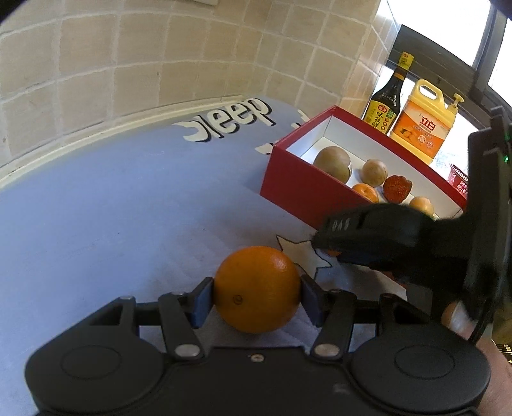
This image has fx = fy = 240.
The big orange seen at (256, 283) is fixed in place; which horizontal direction should the small red basket seen at (457, 178) be shifted to reach it?
left

Which way across the photo must the small red basket seen at (457, 178) be dragged so that it reaches the red box seen at (310, 194)? Answer right or left.
left

Quick one: in the image, is the big orange seen at (256, 283) right of the yellow detergent jug or left of it?
left

For the brown fruit seen at (331, 159), the stationary target, which direction must the small red basket seen at (457, 178) be moved horizontally in the image?
left

Is the brown fruit seen at (331, 159) farther from the camera or closer to it than the yellow detergent jug?
closer

Up or down: where is the small red basket seen at (457, 178) in the image relative to the big orange seen at (256, 283)?
up

Does the big orange seen at (256, 283) measure under 7 centimeters across? Yes or no?
Yes

